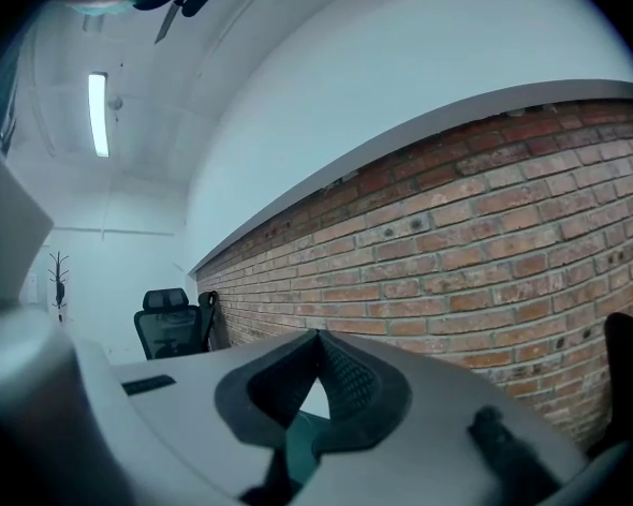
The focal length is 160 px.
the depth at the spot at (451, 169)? From the lens, the spot at (451, 169) is about 34.7 centimeters away.
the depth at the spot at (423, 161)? From the lens, the spot at (423, 161) is about 39.5 centimeters away.
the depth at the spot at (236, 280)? From the lens, the spot at (236, 280) is about 119.1 centimeters away.
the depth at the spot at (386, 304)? From the lens, the spot at (386, 304) is about 47.1 centimeters away.
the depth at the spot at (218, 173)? From the lens, the spot at (218, 173) is about 121.3 centimeters away.
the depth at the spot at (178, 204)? From the lens, the spot at (178, 204) is about 247.2 centimeters away.
